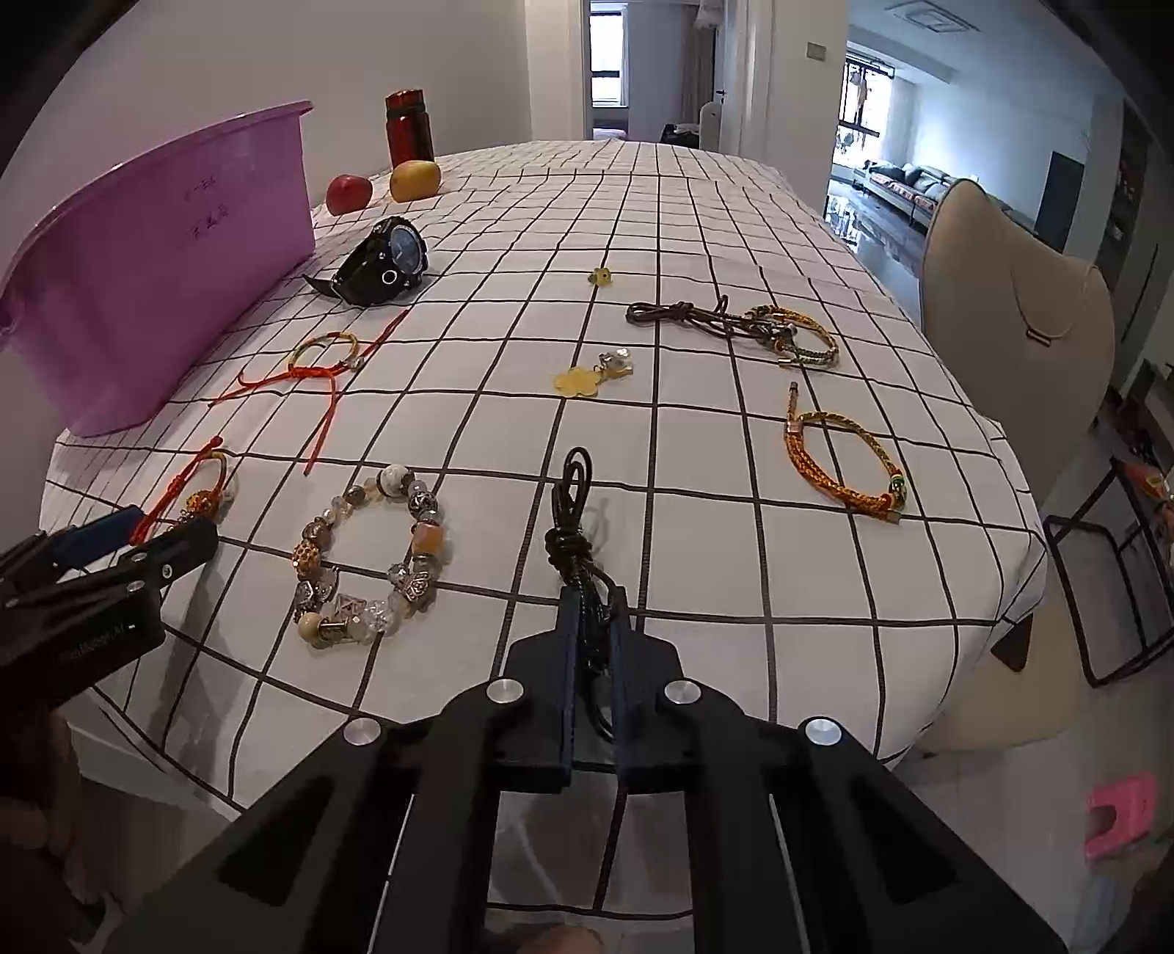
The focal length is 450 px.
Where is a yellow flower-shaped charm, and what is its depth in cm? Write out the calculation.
Location: (580, 382)
Edge pixels: (553, 382), (599, 382)
Size in the image = 599 - 553 = 46 px
Real size ≈ 2.1 cm
Distance from the camera = focal length × real size / size in the image = 450 × 2.1 / 46 = 20.5 cm
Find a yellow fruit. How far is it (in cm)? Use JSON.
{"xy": [417, 177], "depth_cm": 44.8}
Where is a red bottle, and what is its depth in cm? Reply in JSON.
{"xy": [409, 133], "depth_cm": 50.2}
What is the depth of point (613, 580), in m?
0.137
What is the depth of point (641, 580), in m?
0.137
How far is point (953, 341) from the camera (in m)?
0.375
